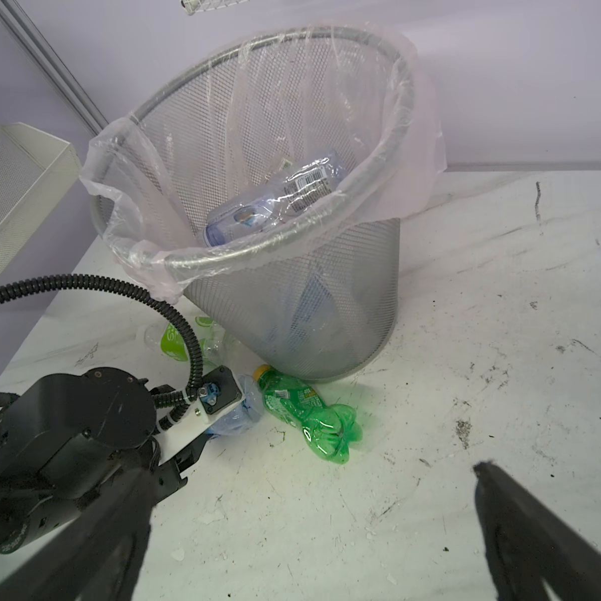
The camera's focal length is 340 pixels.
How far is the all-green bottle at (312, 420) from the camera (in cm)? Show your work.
Real size: about 11.7 cm
Edge pixels: (261, 393), (354, 442)
Size in pixels = sqrt((354 - 261)^2 + (442 - 393)^2) = 105 px
Depth = focal length * real size / size in pixels = 340 * 11.7 / 105 = 37.9 cm
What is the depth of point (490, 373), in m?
0.385
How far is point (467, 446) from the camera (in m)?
0.356
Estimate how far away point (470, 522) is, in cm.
32.3
